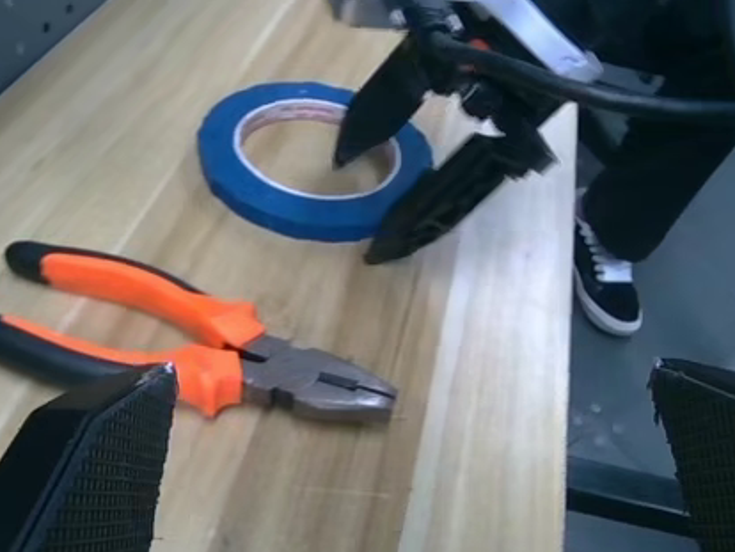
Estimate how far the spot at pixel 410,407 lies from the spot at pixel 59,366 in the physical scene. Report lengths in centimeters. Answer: 12.9 cm
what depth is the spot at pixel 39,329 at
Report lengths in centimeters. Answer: 24.8 cm
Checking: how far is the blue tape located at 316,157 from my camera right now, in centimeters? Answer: 37.5 cm
